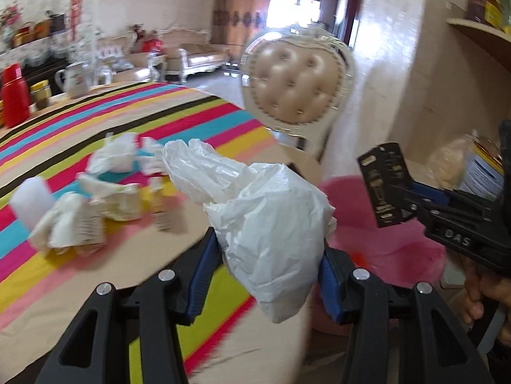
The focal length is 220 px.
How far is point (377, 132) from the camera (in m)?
0.555
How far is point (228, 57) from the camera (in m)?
4.813
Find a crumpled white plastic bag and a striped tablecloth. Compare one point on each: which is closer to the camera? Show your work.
Crumpled white plastic bag: pixel (265, 207), depth ≈ 9.6 cm
Striped tablecloth: pixel (85, 142), depth ≈ 37.3 cm
Compare the depths: 9.6 < 37.3
Closer to the camera: crumpled white plastic bag
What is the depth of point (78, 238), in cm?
16.9
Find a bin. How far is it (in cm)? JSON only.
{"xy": [384, 233], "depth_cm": 40.1}
